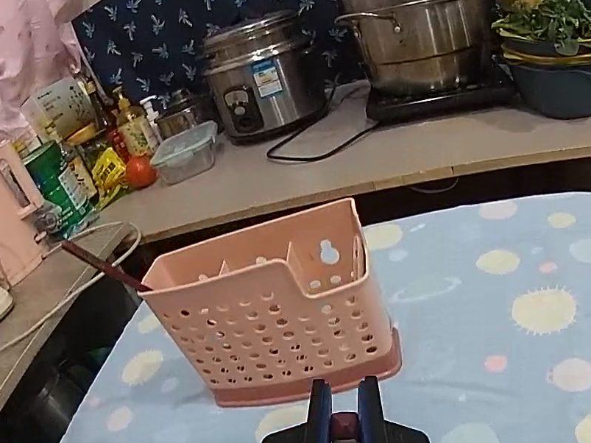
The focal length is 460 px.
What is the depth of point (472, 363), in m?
0.377
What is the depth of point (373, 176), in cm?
66.4
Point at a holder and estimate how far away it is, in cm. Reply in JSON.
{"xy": [270, 318], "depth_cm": 35.3}
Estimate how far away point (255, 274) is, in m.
0.326
